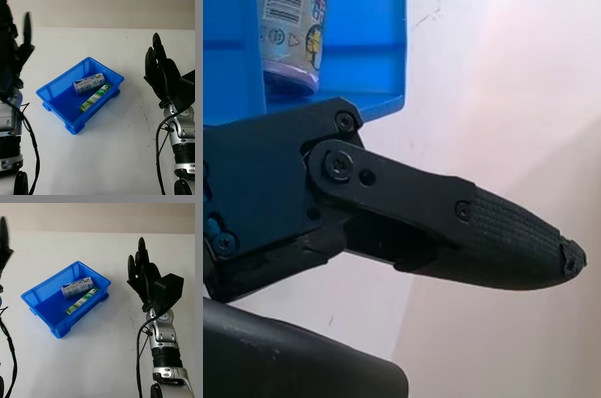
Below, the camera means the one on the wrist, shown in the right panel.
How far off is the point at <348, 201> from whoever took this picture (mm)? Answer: 84 mm
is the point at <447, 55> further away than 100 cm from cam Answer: no
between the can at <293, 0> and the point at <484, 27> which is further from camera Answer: the point at <484, 27>
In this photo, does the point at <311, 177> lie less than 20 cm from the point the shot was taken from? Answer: yes
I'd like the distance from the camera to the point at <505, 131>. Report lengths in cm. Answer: 61.6 cm
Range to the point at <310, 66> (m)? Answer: 0.195 m
